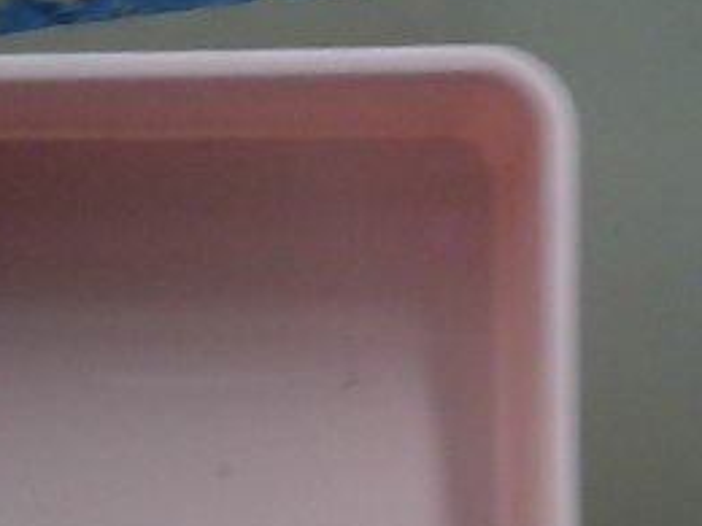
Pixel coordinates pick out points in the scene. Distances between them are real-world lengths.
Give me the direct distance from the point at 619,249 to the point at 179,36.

Straight line: 12.2 cm.

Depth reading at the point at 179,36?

About 31.5 cm.

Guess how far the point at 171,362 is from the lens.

About 31.8 cm from the camera.

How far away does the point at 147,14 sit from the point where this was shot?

The point at 147,14 sits about 31.5 cm away.

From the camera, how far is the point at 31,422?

32.2 cm, roughly.

